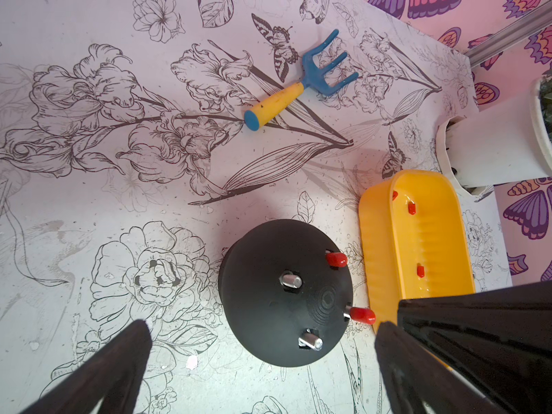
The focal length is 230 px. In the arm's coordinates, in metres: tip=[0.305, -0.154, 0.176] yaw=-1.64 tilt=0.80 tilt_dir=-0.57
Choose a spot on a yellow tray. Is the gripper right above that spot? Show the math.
Yellow tray: pixel (407, 240)
Where the gripper would land: (193, 288)
Error right in the picture ≈ 0.350 m
Error up in the picture ≈ 0.052 m
Picture right, in the arm's axes = (cos(yaw), sin(yaw)) = (cos(-1.64), sin(-1.64)) = (-0.069, -0.998)
Picture up, in the arm's axes = (-sin(yaw), cos(yaw)) = (0.998, -0.069)
Move = error right × picture right + error up × picture up = 0.350 × (-0.069, -0.998) + 0.052 × (0.998, -0.069) = (0.028, -0.353) m
New position = tip + move = (0.305, -0.154) + (0.028, -0.353) = (0.333, -0.507) m
Length of the move = √(0.028² + (-0.353)²) = 0.354 m
Lined up (within 0.02 m)? 0.354 ≥ 0.02, so no
